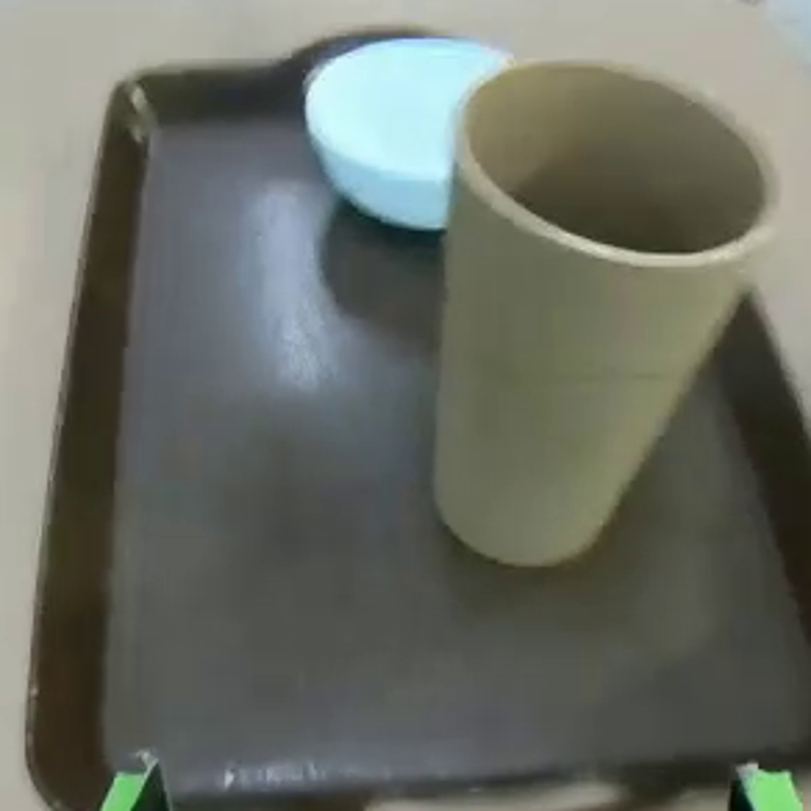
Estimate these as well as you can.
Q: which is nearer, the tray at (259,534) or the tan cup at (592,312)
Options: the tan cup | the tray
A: the tan cup
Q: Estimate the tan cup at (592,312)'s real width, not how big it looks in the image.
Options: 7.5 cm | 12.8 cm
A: 7.5 cm
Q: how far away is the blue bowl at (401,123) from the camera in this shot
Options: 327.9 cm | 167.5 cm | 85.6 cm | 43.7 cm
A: 43.7 cm
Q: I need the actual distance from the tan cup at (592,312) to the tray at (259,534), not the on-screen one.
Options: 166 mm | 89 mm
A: 166 mm
